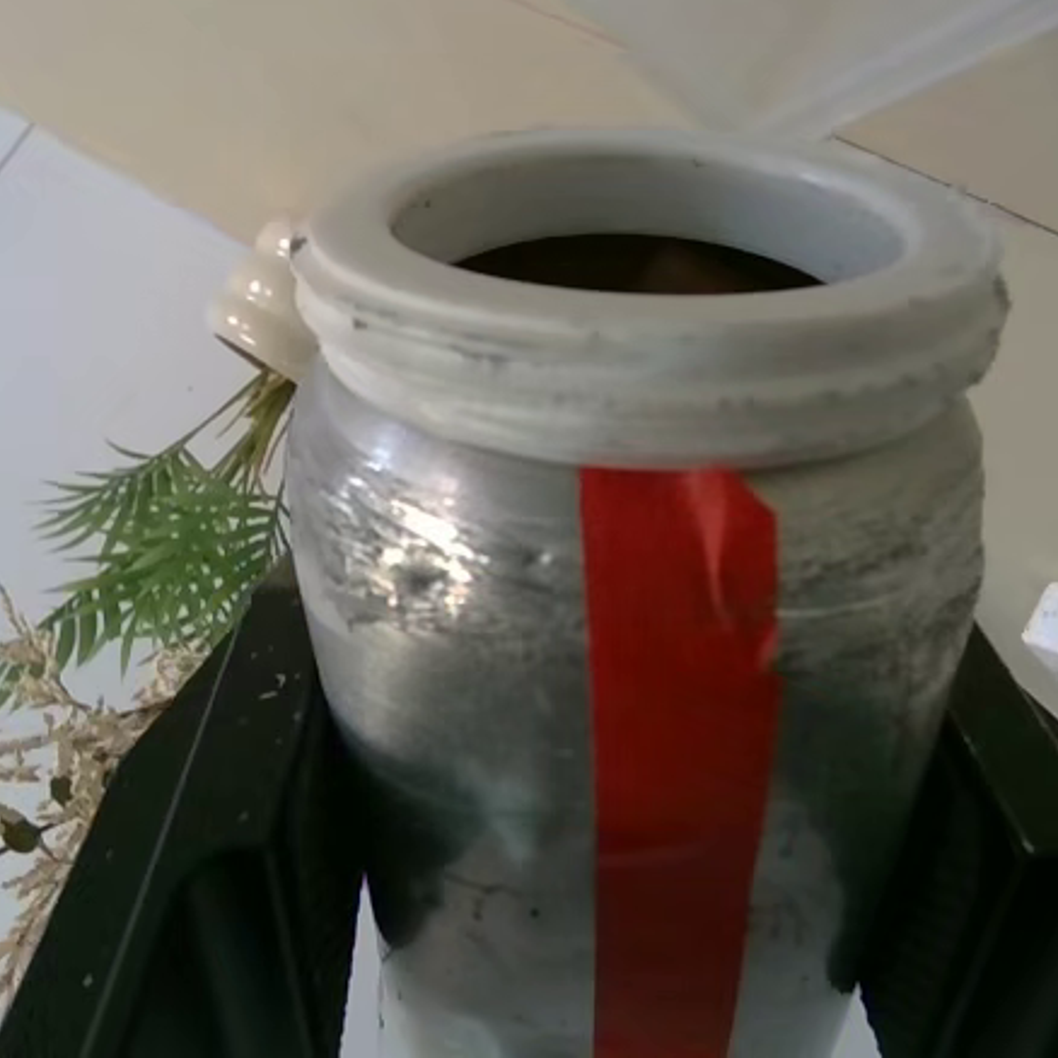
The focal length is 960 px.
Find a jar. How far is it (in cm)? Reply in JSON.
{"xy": [469, 399], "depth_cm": 5.3}
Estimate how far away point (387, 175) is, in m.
0.07
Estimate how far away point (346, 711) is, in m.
0.06
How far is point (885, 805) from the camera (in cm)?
6.2
